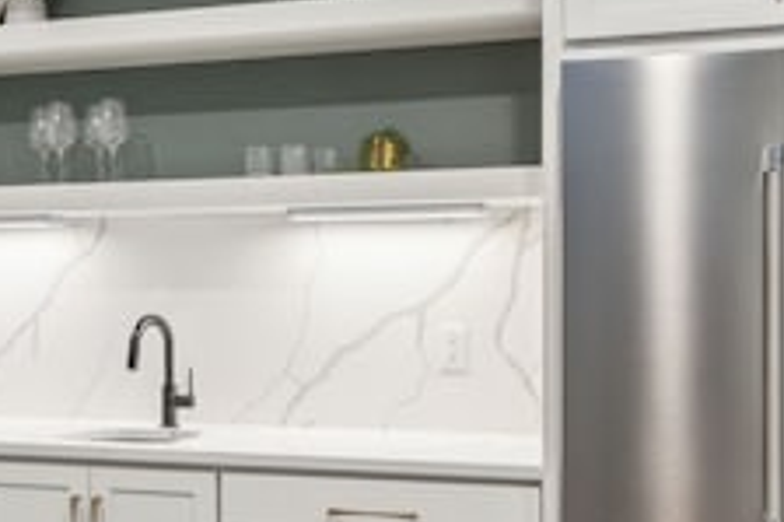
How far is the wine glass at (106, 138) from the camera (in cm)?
366.6
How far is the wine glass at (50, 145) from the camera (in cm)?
371.5
